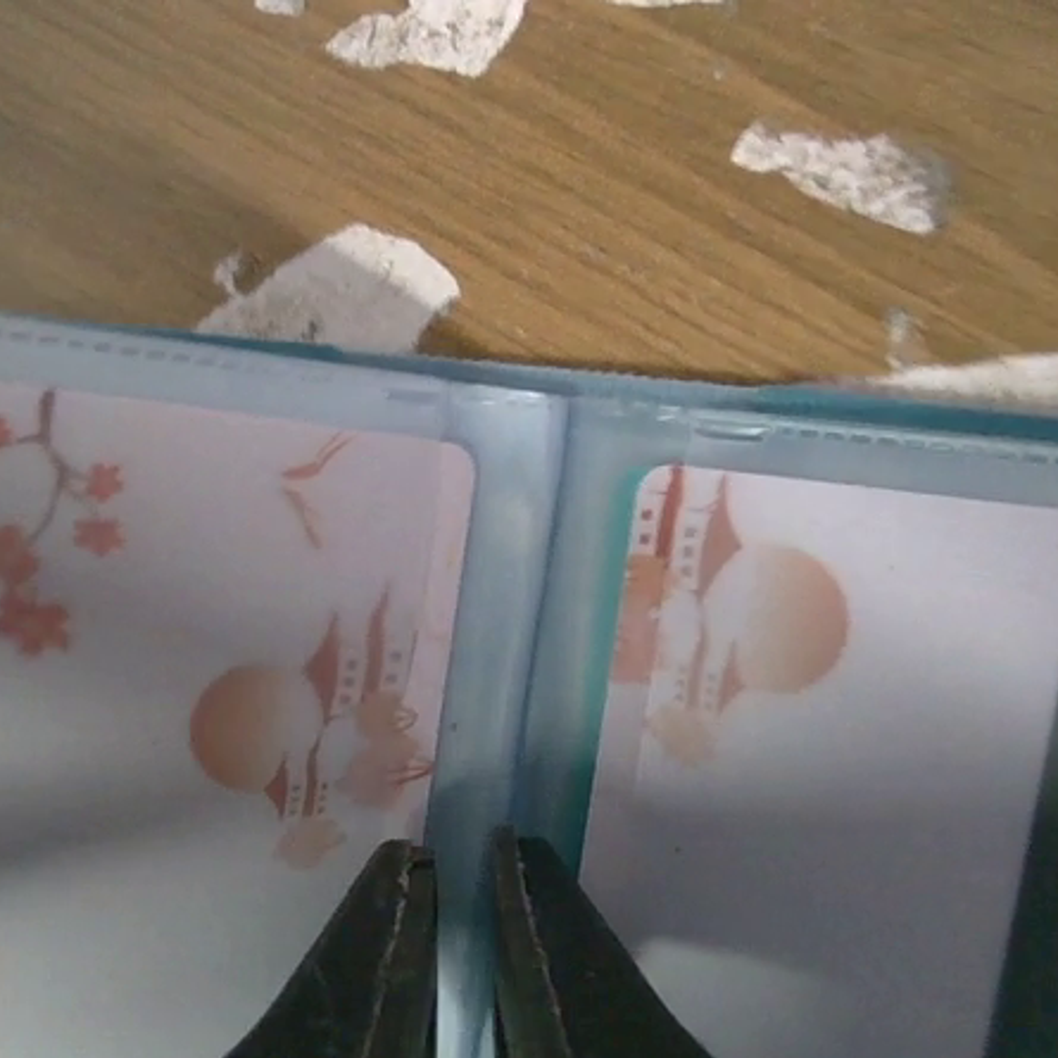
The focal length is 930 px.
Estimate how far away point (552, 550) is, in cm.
8.9
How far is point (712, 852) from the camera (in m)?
0.086
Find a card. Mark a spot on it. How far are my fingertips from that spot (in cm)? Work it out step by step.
Where the fingertips would meet: at (465, 894), depth ≈ 9.6 cm
Card: at (840, 659), depth ≈ 8.2 cm
Forward = object depth - fingertip depth = 8.2 - 9.6 = -1.4 cm
Right of the fingertips ≈ 3.3 cm
Down from the fingertips ≈ -2.5 cm
Straight-line distance = √(forward² + right² + down²) = √((-1.4)² + 3.3² + (-2.5)²) = 4.4 cm
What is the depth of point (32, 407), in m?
0.093
